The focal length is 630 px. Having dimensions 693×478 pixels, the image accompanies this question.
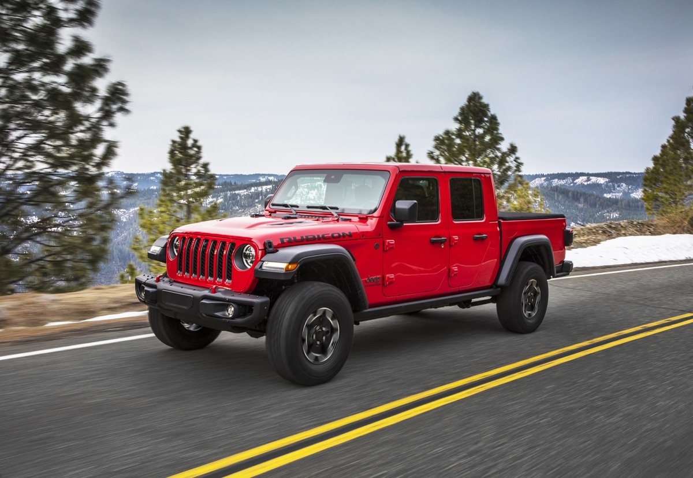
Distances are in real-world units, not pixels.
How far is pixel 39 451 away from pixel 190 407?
1.13 m

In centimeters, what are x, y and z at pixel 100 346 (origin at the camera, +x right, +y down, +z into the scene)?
(-253, 110, 647)

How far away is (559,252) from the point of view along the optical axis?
26.8ft

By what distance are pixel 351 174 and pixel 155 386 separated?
274 centimetres

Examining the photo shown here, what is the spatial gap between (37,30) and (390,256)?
7.39 metres

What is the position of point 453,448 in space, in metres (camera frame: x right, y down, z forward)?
(0.68, 1.34, 4.02)

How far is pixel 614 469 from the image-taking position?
3.75m

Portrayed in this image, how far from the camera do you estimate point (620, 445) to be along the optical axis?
4.11 meters

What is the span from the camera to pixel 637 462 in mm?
3848

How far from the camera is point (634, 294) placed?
10719mm

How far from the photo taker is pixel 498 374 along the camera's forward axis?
5711mm

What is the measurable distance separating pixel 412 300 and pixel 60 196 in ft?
21.9

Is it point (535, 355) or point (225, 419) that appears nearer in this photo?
point (225, 419)

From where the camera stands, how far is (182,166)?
102 ft

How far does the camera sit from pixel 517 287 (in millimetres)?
7250

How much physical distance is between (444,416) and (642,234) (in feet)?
70.6

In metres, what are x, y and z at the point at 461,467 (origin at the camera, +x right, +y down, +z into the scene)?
(0.68, 1.36, 3.74)

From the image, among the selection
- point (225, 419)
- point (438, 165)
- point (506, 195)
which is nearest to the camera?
point (225, 419)

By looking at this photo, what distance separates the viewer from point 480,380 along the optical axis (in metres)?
5.54

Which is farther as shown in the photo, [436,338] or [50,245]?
[50,245]

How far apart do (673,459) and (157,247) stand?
14.9 ft

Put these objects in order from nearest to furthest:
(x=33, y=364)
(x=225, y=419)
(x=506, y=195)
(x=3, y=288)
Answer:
(x=225, y=419) < (x=33, y=364) < (x=3, y=288) < (x=506, y=195)

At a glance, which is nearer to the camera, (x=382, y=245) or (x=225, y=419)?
(x=225, y=419)
